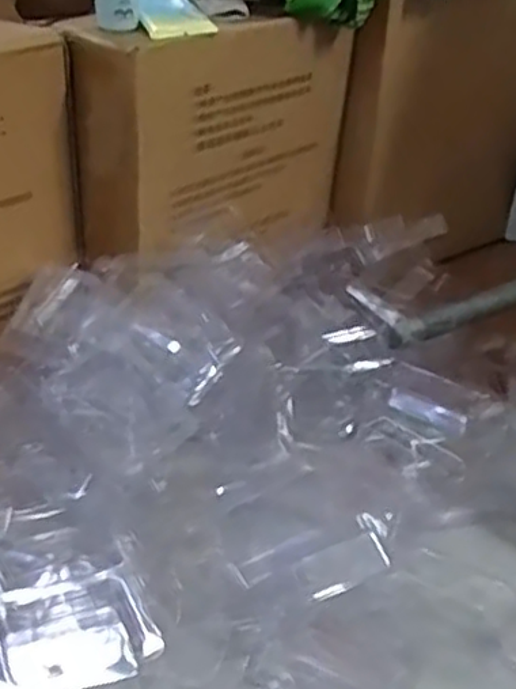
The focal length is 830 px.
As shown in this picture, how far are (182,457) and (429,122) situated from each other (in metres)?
0.454

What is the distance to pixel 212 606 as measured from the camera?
50.5 cm

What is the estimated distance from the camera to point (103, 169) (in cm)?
66.8

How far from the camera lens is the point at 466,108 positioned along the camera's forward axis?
87.1 cm

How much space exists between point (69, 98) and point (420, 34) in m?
0.346

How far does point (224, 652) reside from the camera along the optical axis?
0.479 meters

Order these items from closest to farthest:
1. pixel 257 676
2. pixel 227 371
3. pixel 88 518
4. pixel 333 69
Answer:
pixel 257 676
pixel 88 518
pixel 227 371
pixel 333 69

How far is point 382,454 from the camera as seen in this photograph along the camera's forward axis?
2.001 ft

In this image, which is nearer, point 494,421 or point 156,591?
point 156,591

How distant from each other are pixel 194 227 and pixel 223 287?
103 millimetres

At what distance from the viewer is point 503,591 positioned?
21.24 inches

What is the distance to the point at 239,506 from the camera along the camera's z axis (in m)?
0.556

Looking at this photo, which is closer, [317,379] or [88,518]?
[88,518]

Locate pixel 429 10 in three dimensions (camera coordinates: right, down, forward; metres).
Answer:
(0.156, -0.308, 0.789)

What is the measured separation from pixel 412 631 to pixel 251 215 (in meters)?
0.427

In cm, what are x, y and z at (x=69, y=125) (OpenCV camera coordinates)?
(-15.1, -17.5, 65.4)

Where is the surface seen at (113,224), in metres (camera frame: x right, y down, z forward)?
(-0.122, -0.100, 0.688)

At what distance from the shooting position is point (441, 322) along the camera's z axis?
0.736 m

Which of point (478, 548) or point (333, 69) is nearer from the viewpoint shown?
point (478, 548)

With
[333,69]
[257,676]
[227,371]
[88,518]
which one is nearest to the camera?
[257,676]

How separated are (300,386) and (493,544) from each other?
0.561 feet

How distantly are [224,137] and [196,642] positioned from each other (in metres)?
0.426

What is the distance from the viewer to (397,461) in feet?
2.009
